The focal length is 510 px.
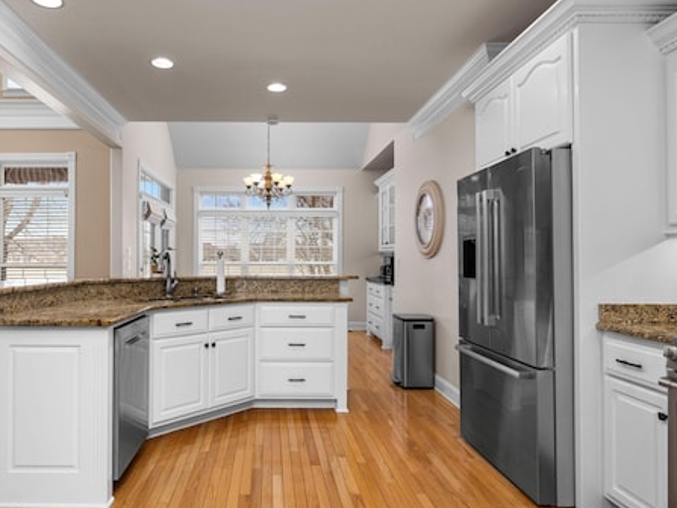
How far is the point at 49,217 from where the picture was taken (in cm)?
540

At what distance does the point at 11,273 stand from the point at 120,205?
1.49m

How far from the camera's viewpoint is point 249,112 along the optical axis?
470 cm

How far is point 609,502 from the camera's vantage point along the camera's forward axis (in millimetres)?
2347

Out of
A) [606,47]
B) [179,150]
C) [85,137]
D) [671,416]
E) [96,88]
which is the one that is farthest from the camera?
[179,150]

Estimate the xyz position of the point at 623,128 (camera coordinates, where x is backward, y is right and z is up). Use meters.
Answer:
(-2.38, 1.29, 0.57)

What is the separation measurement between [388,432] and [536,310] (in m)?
1.54

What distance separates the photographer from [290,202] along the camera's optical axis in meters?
9.15

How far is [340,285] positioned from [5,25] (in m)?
2.91

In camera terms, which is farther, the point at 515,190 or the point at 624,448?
the point at 515,190

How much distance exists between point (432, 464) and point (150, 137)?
5514 mm

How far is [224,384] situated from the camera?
12.3ft

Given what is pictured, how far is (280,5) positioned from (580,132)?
1.66 metres

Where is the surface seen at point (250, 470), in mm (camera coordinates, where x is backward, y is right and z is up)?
(-2863, -497, -1219)

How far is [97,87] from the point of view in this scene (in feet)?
13.0

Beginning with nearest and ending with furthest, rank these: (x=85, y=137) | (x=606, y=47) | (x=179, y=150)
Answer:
(x=606, y=47), (x=85, y=137), (x=179, y=150)

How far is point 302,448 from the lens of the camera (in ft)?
10.6

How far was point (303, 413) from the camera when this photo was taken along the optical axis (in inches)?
156

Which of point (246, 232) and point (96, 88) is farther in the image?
point (246, 232)

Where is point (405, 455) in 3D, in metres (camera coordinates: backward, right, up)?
(-3.13, 0.40, -1.22)

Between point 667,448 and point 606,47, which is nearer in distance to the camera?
point 667,448

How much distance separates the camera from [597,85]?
7.80 ft

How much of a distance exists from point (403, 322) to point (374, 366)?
125 cm
